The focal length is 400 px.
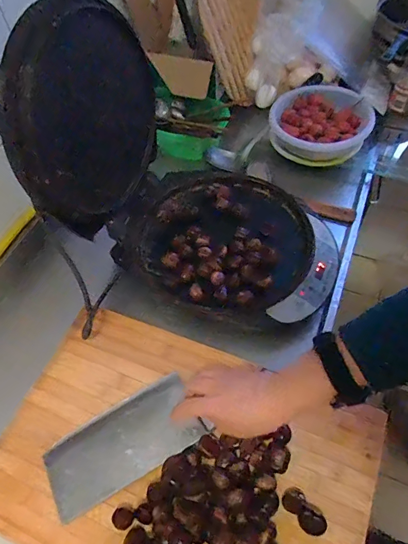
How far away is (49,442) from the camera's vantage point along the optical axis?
0.532 meters

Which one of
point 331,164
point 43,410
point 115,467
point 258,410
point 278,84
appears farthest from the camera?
point 278,84

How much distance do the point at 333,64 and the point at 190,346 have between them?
68.2cm

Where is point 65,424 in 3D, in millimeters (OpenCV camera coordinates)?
(-188, 207, 545)

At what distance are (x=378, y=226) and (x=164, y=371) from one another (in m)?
1.202

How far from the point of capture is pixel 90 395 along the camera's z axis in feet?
1.867

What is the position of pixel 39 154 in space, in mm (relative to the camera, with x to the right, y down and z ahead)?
(-206, -148, 504)

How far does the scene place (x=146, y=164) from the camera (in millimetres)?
715

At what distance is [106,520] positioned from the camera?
477 mm

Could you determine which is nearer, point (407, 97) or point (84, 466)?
point (84, 466)

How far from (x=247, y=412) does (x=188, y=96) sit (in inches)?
27.84

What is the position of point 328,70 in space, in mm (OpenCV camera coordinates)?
(269, -435, 868)

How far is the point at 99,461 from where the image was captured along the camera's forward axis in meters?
0.515

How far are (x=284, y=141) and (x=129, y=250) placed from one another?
37.2 cm

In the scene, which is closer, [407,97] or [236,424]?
[236,424]

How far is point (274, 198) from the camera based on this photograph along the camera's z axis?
0.719m

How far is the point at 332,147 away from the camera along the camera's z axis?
0.737m

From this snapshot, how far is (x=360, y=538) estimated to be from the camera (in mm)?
451

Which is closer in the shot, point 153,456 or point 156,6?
point 153,456

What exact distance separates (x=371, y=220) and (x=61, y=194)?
1.242 m

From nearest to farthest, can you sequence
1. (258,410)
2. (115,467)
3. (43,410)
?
1. (258,410)
2. (115,467)
3. (43,410)

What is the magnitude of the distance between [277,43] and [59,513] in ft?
2.825

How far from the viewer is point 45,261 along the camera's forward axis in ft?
2.351
